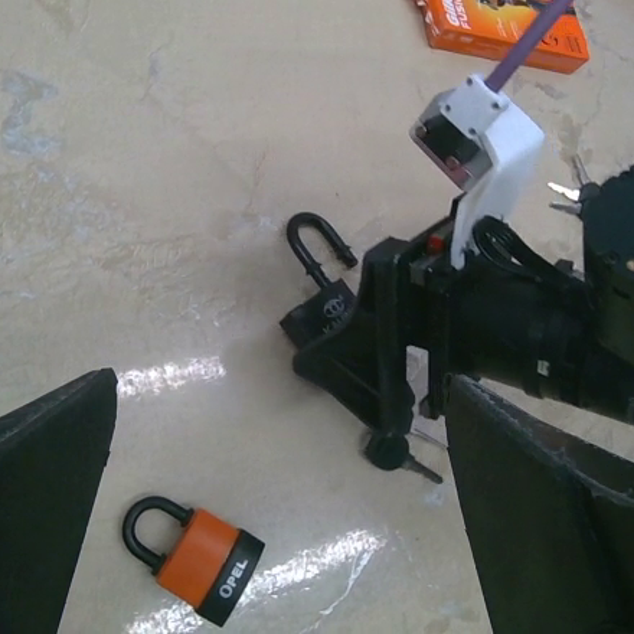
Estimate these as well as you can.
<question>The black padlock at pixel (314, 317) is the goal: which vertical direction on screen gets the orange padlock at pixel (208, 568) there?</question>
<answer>up</answer>
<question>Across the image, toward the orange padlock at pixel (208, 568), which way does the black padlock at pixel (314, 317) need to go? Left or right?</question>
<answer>left</answer>
